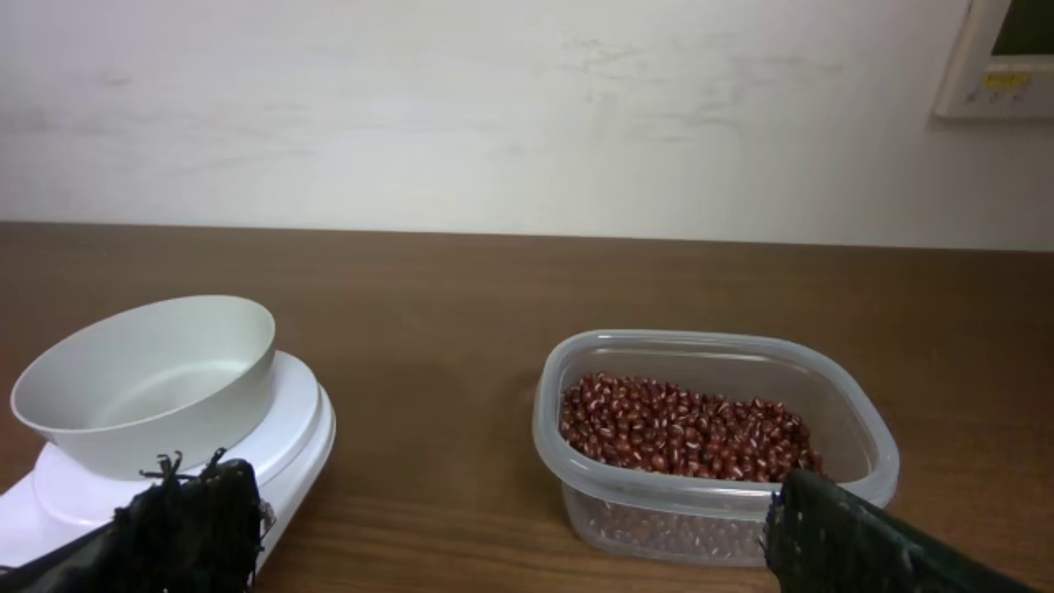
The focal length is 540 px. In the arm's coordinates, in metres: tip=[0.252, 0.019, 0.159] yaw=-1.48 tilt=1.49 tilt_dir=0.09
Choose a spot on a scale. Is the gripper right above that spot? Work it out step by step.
Scale: pixel (60, 503)
Spot straight below the gripper: below the picture
Gap right in the picture ≈ -0.233 m
Gap up in the picture ≈ 0.113 m
Picture right, in the arm's axes = (cos(yaw), sin(yaw)) = (cos(-1.48), sin(-1.48)) = (0.091, -0.996)
Picture up, in the arm's axes = (-sin(yaw), cos(yaw)) = (0.996, 0.091)
Move = gap right × picture right + gap up × picture up = -0.233 × (0.091, -0.996) + 0.113 × (0.996, 0.091) = (0.091, 0.242) m
New position = tip + move = (0.252, 0.019) + (0.091, 0.242) = (0.343, 0.261) m
Distance to move = √(0.091² + 0.242²) = 0.259 m
Lined up (within 0.02 m)? 0.259 ≥ 0.02, so no
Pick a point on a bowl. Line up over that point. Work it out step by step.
Bowl: pixel (149, 387)
Spot straight below the gripper: below the picture
Gap right in the picture ≈ -0.234 m
Gap up in the picture ≈ 0.191 m
Picture right, in the arm's axes = (cos(yaw), sin(yaw)) = (cos(-1.48), sin(-1.48)) = (0.091, -0.996)
Picture up, in the arm's axes = (-sin(yaw), cos(yaw)) = (0.996, 0.091)
Move = gap right × picture right + gap up × picture up = -0.234 × (0.091, -0.996) + 0.191 × (0.996, 0.091) = (0.169, 0.250) m
New position = tip + move = (0.252, 0.019) + (0.169, 0.250) = (0.421, 0.269) m
Distance to move = √(0.169² + 0.250²) = 0.302 m
Lined up to begin with (within 0.02 m)? 0.302 ≥ 0.02, so no
